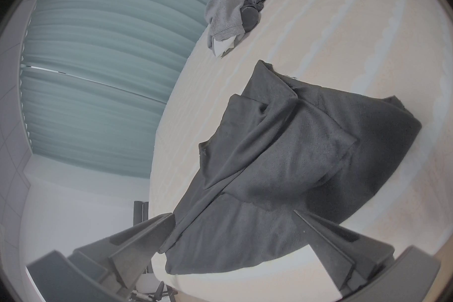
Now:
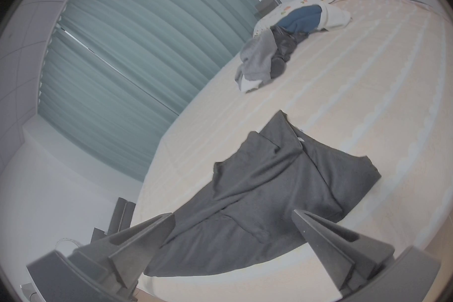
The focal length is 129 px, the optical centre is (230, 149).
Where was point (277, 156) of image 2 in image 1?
[267, 116]
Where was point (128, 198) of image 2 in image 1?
[144, 199]
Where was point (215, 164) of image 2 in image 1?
[200, 145]
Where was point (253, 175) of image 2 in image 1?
[240, 149]
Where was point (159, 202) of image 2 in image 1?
[164, 198]
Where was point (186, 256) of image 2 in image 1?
[195, 252]
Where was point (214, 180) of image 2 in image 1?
[203, 164]
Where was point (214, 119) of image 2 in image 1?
[196, 96]
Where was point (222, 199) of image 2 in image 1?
[214, 185]
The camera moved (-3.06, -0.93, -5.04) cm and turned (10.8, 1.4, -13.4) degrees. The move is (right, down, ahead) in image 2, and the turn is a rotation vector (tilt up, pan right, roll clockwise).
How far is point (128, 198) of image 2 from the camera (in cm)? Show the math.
Same point in image 1: (144, 199)
Lens distortion: too large to triangulate
Depth ≈ 179.9 cm
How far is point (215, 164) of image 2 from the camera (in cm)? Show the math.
Same point in image 1: (200, 145)
Lens distortion: small
Without the rotation = (200, 145) rotated by (-10.8, -1.4, 13.4) degrees = (195, 162)
Disparity in x = 195 − 215 = -20 px
Pixels from centre = 195 − 230 = -35 px
Depth = (focal length × move right − pixels from centre × move ahead) ÷ disparity = (129 × (-3.06) − (-35) × (-5.04)) ÷ (-20) = (-394.74 − 176.4) ÷ (-20) = -571.14 ÷ (-20) = 28.6 cm
